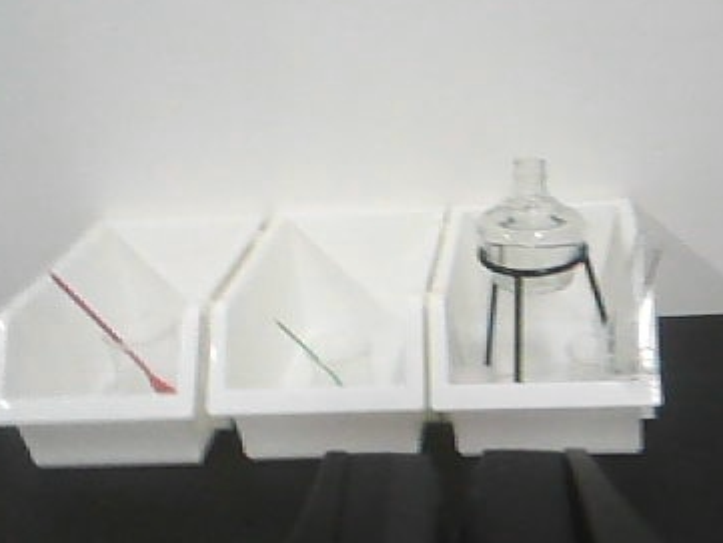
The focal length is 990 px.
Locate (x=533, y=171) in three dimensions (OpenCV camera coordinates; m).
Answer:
(0.120, -0.069, 0.676)

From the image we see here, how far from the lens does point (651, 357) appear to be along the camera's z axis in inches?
24.71

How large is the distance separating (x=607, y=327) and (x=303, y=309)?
0.881ft

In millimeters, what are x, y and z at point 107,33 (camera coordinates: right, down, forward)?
(-204, -193, 824)

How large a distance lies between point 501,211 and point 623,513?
614mm

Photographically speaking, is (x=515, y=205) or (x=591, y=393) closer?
(x=591, y=393)

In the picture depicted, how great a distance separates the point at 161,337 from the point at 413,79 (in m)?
0.295

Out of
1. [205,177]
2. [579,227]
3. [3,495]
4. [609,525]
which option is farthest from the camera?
[205,177]

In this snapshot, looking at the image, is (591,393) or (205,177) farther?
(205,177)

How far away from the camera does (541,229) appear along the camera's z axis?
67.5 cm

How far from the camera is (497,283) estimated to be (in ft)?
2.277

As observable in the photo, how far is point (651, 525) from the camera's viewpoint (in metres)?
0.594

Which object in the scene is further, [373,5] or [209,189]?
[209,189]

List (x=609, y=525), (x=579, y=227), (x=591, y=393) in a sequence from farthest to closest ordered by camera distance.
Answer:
(x=579, y=227)
(x=591, y=393)
(x=609, y=525)

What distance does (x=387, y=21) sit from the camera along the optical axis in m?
0.777

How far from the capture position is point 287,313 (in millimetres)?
823

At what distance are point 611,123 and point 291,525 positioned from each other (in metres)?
0.396

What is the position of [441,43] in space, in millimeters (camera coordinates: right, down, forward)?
(64, -181, 776)

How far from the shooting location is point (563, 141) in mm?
790

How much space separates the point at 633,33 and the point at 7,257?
0.584 meters

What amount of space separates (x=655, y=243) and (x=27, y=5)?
0.549 m

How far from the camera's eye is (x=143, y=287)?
0.886 metres

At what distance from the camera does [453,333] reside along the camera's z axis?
70.2 cm
